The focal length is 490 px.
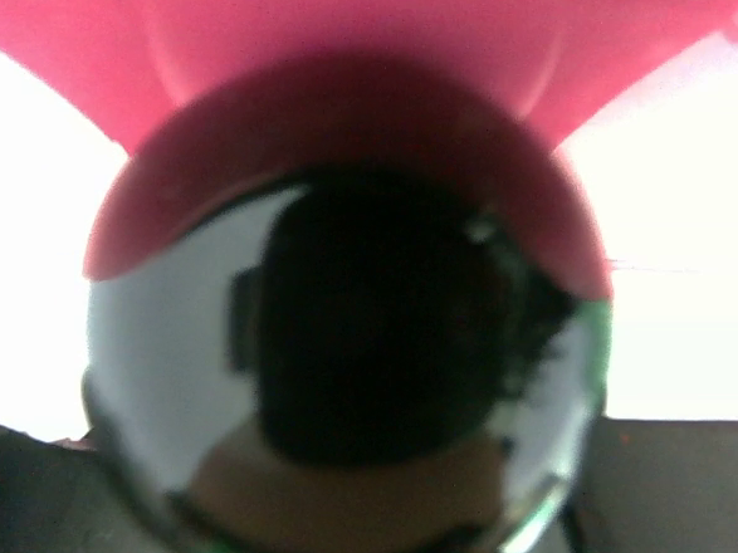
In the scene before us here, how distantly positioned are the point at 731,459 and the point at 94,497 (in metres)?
0.05

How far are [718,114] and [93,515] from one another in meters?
0.26

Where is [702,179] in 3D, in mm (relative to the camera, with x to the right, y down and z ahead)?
(139, -41, 209)

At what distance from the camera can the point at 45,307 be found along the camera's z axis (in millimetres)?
174

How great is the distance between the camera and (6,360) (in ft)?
0.55

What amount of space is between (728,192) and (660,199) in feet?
0.10

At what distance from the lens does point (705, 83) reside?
0.722 feet

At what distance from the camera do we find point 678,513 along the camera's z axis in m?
0.03

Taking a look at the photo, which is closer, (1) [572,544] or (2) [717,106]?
(1) [572,544]

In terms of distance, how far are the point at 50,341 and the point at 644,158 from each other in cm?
24.4

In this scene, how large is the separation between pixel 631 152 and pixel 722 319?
7.6 centimetres

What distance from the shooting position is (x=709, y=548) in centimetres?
3.0

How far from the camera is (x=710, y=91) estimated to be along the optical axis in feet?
0.72

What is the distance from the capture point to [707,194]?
0.21 meters

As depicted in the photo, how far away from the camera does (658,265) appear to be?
0.650 ft

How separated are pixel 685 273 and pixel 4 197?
26.9 cm

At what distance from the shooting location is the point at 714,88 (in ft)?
0.72

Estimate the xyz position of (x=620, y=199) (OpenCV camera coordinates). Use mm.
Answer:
(103, -32, 204)

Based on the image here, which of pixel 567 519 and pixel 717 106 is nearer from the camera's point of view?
pixel 567 519

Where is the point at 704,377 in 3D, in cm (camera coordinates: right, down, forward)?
(12.7, 3.8, 18.9)
